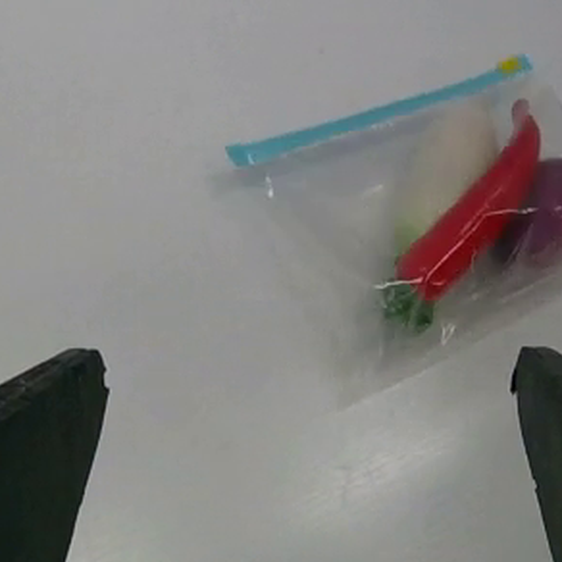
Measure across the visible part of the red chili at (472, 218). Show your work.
Physical size ≈ 3.4 cm
Edge pixels: (455, 206), (498, 238)
Size in the image = √((498 − 455)² + (238 − 206)²) = 54 px
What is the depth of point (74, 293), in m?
0.437
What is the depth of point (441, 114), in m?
0.546
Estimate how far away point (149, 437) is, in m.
0.409
